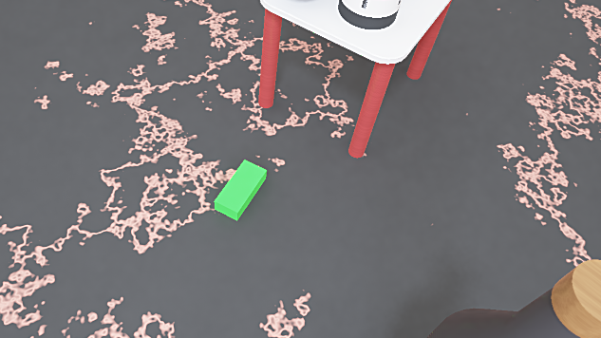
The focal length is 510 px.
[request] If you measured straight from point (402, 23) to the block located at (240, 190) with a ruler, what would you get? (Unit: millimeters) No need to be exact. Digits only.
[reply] 245
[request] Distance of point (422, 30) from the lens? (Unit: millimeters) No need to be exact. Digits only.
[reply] 529
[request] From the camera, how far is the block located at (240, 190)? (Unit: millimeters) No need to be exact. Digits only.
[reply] 567
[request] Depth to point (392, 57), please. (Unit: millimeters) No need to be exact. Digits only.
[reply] 499
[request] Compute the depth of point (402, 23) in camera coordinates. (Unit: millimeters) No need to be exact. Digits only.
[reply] 533
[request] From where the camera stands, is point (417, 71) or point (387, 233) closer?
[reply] point (387, 233)
